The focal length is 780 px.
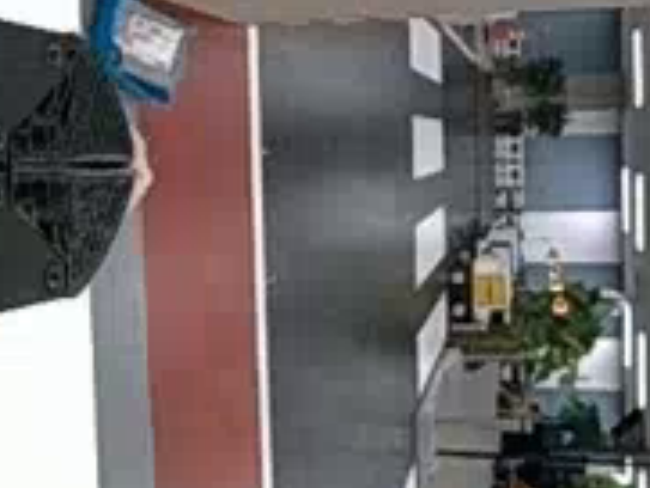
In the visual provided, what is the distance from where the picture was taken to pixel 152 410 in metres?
2.30

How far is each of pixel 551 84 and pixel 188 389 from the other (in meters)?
11.90

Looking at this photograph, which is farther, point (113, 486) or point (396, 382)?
point (396, 382)

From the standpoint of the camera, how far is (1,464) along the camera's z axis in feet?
1.50

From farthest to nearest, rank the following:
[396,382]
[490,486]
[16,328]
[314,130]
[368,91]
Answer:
[490,486], [396,382], [368,91], [314,130], [16,328]

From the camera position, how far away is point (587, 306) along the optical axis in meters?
9.16

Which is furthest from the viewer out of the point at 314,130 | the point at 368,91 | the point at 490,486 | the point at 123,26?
the point at 490,486

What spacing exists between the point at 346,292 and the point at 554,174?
981.7 cm

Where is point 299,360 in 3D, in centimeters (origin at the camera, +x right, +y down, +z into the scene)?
(-10.2, 52.4, 364.9)

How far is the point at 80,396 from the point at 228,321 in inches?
91.15

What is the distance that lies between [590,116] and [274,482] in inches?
444.03

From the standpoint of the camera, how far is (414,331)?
6.72 metres

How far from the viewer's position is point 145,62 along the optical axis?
198.7 centimetres

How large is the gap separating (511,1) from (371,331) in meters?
3.06

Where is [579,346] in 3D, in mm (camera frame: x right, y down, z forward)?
(2901, 1152, 8740)

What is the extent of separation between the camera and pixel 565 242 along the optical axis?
13.46 m

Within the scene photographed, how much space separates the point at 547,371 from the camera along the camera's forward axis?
27.930ft

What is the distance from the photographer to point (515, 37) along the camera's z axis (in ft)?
43.21

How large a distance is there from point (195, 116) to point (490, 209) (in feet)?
37.08

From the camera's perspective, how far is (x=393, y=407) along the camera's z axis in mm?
5784

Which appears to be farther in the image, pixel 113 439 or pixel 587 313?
pixel 587 313

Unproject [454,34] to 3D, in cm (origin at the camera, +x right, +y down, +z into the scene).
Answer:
(159.6, -257.9, 925.1)

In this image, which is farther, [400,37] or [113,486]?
[400,37]
